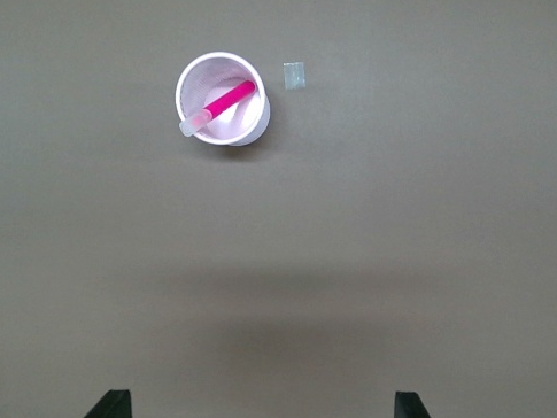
real distance the surface at (277,246) to the surface at (238,155): 120 mm.
real distance the surface at (160,37) to the surface at (556,132): 476 mm.
real distance the surface at (403,41) to the surface at (333,114): 113 mm.
the surface at (277,246) depth: 550 mm.
the surface at (238,155) z-depth: 540 mm.
the surface at (160,37) depth estimate: 529 mm.
